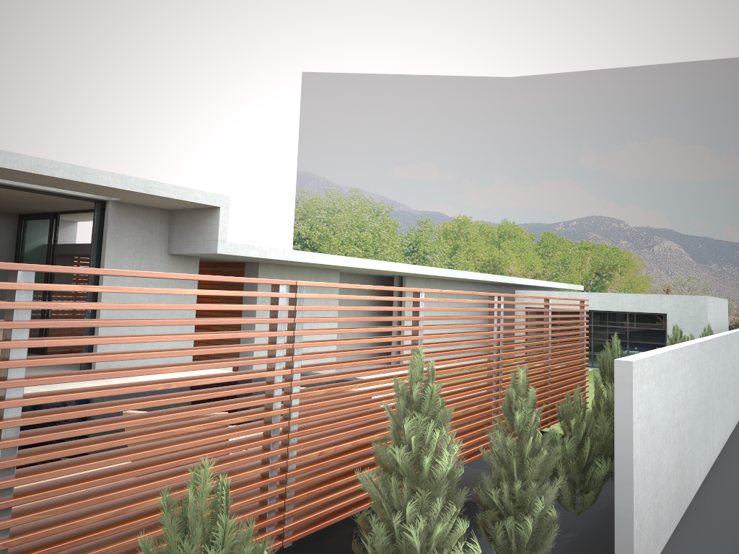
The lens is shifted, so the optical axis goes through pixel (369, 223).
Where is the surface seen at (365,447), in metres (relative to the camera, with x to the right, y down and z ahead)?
(-0.03, 1.79, 5.08)

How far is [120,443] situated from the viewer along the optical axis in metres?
3.23

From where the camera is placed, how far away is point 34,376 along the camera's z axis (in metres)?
2.94

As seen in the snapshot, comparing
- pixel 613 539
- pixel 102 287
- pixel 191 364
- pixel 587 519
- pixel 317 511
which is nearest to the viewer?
pixel 102 287

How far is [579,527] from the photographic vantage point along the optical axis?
26.7 feet

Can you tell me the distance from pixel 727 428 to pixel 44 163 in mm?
14527

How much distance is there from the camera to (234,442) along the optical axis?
399cm

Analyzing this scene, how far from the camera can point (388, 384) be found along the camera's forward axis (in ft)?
33.8

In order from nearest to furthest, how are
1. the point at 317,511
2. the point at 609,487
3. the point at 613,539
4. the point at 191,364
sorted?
the point at 191,364, the point at 317,511, the point at 613,539, the point at 609,487

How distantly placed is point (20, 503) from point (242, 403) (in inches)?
53.7

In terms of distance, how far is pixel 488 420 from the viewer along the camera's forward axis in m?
6.97

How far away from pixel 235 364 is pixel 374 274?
686 inches

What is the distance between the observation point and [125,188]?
35.5ft

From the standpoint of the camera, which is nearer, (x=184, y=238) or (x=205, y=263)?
(x=184, y=238)

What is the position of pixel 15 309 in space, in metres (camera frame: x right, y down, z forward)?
(-1.56, 0.38, 2.82)

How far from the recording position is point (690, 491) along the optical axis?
30.8ft

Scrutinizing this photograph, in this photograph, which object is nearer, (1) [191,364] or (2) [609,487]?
(1) [191,364]

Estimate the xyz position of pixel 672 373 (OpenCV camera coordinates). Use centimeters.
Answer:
(402, 199, 845)

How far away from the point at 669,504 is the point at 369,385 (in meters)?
5.22

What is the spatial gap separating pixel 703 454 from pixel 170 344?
33.4 feet

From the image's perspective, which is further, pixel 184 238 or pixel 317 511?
pixel 184 238

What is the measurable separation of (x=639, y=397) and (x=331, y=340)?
12.3 feet

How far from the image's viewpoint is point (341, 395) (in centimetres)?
492
